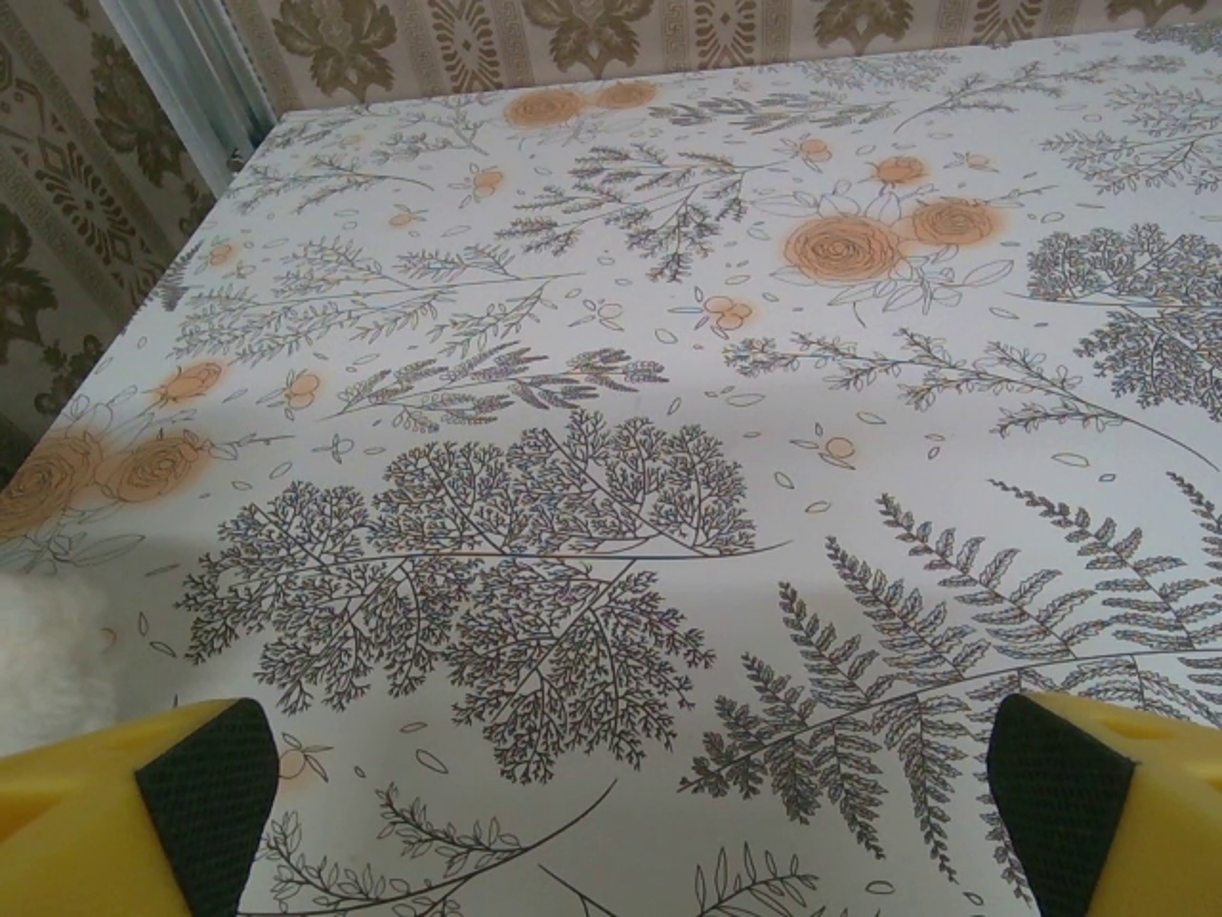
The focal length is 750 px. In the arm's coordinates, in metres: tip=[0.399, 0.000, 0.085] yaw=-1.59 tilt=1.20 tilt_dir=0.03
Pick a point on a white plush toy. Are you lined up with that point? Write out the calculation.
White plush toy: at (58, 658)
Going straight down, the gripper lands at: (671, 875)
Offset right in the picture ≈ -0.110 m
Offset up in the picture ≈ 0.027 m
Picture right, in the arm's axes = (cos(yaw), sin(yaw)) = (cos(-1.59), sin(-1.59)) = (-0.019, -1.000)
Picture up, in the arm's axes = (-sin(yaw), cos(yaw)) = (1.000, -0.019)
Move = offset right * picture right + offset up * picture up = -0.110 * (-0.019, -1.000) + 0.027 * (1.000, -0.019) = (0.029, 0.109) m
Target = tip + move = (0.399, 0.000) + (0.029, 0.109) = (0.428, 0.109) m
Distance to move = sqrt(0.029^2 + 0.109^2) = 0.113 m
Lined up (within 0.02 m)? 0.113 >= 0.02, so no
